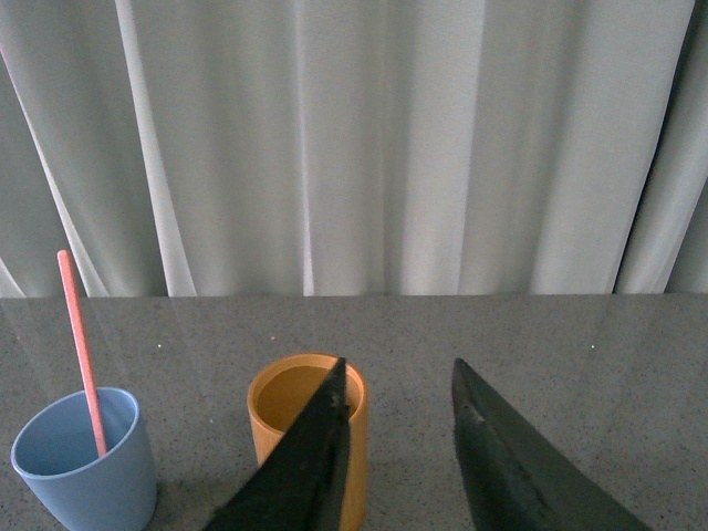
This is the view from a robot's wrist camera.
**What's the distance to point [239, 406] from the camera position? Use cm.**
45.7 cm

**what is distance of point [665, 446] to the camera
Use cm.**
41.0 cm

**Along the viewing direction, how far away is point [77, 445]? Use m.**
0.335 m

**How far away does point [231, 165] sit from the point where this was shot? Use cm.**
55.9 cm

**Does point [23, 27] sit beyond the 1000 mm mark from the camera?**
Nope

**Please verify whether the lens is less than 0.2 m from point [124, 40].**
Nope

